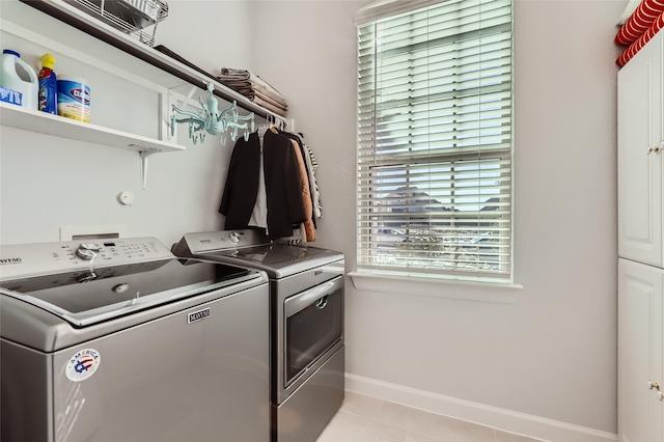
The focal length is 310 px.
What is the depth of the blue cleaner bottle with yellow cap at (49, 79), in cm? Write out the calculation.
Edge pixels: (47, 52), (48, 113)
Real size ≈ 21.3 cm
Apparent size = √((48 − 47)² + (113 − 52)²) = 61 px
Distance = focal length × real size ÷ apparent size = 310 × 21.3 ÷ 61 = 108.2 cm
